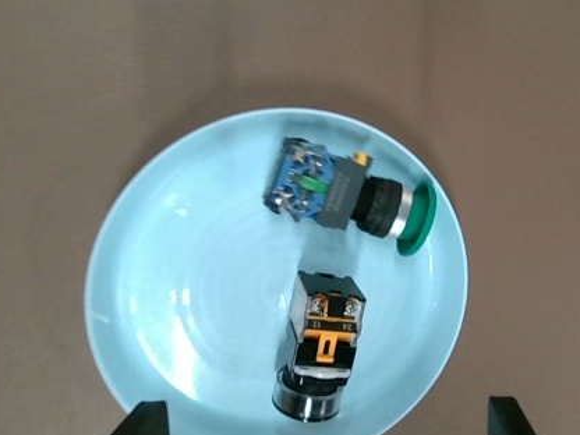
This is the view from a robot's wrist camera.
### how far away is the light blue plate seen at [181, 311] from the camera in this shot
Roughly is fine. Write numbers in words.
Two hundred sixty-seven millimetres

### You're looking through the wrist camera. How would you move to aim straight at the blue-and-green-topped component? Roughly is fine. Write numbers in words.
Left ten millimetres and up sixty-two millimetres

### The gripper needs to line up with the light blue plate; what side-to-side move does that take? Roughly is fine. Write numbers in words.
Left eighty-one millimetres

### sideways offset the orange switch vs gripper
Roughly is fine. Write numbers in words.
Left six millimetres

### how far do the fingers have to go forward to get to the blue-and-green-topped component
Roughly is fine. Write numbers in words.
Eighty-seven millimetres

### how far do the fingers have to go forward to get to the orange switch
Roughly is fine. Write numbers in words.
Eighty-six millimetres

